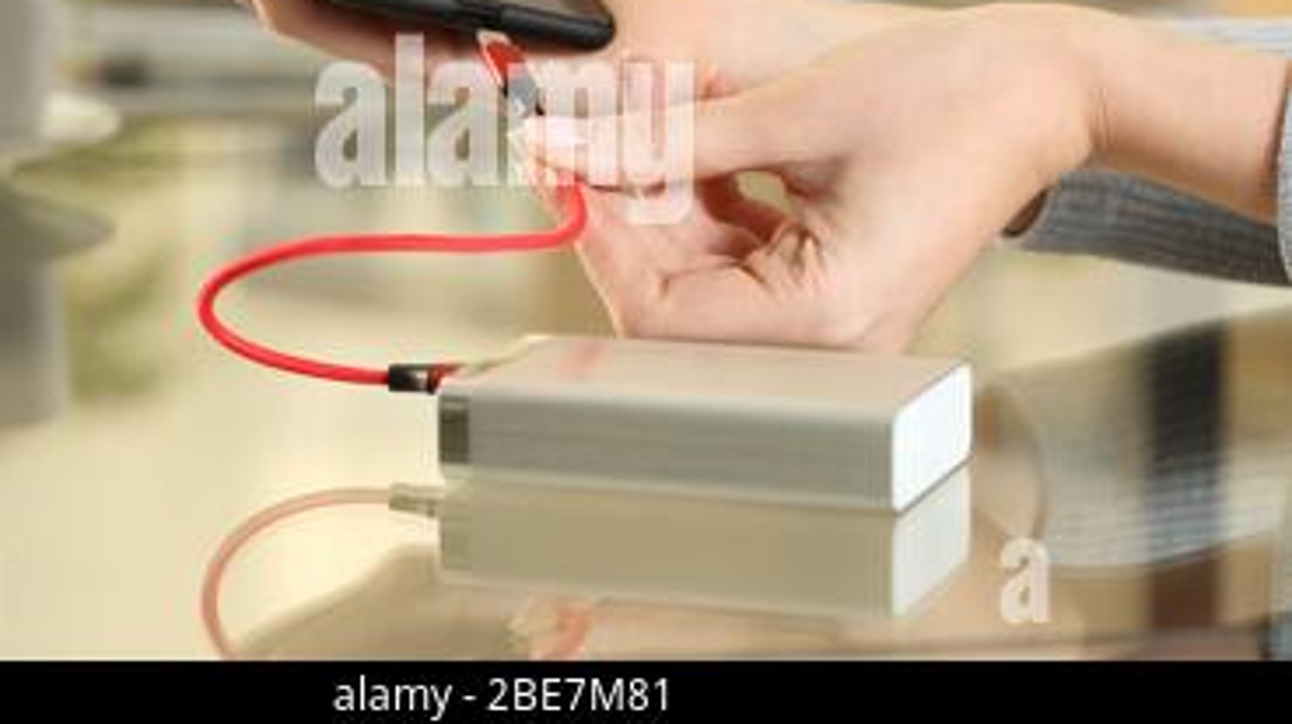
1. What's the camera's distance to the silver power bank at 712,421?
83.2 centimetres from the camera.
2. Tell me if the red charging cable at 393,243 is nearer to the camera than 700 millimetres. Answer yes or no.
No.
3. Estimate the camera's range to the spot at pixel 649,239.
Maybe 91.5 centimetres.
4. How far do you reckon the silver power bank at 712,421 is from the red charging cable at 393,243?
About 15.8 centimetres apart.
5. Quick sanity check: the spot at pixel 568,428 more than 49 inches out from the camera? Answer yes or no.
No.
